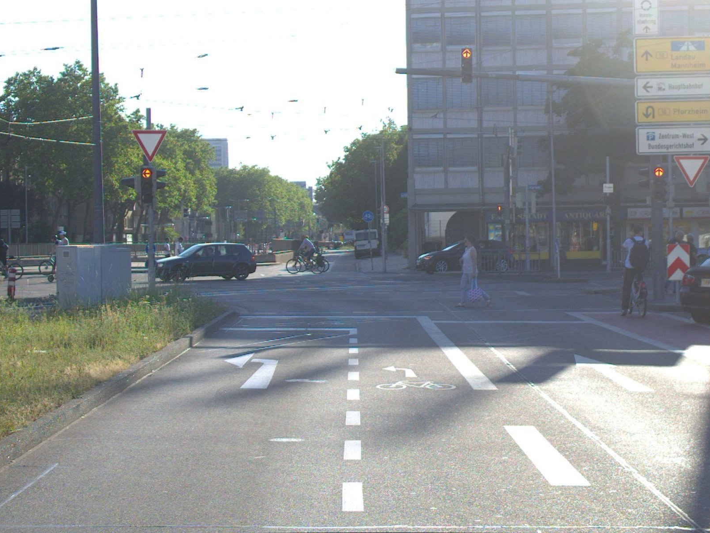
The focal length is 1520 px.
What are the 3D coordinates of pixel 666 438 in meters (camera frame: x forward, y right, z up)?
(11.95, 2.45, -1.34)

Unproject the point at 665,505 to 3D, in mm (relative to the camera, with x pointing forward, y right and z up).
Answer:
(8795, 1798, -1374)

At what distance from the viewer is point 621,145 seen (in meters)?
72.4

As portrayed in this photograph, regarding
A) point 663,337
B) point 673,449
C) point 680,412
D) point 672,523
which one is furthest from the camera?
point 663,337

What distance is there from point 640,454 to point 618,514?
2.64 m

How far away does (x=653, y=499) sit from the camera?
8.94 metres

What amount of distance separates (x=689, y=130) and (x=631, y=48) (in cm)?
3643

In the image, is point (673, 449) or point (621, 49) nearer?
point (673, 449)

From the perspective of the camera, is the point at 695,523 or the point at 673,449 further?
the point at 673,449

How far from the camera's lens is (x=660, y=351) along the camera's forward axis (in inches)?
821

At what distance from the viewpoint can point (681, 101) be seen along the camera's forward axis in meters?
35.8

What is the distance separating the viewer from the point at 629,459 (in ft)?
35.1

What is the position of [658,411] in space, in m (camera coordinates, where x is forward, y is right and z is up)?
(13.51, 2.71, -1.29)

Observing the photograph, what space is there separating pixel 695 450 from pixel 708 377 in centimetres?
628

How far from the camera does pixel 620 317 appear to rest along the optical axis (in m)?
28.7

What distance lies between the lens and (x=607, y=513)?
27.8 feet

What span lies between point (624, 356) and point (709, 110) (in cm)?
1742

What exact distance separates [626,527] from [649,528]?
0.13m

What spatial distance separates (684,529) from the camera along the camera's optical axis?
811cm

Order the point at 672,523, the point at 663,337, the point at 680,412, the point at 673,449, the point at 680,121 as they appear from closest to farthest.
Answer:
the point at 672,523, the point at 673,449, the point at 680,412, the point at 663,337, the point at 680,121

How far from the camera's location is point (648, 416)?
1343 cm

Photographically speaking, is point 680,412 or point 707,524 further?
point 680,412

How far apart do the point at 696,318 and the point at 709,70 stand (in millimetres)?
9065
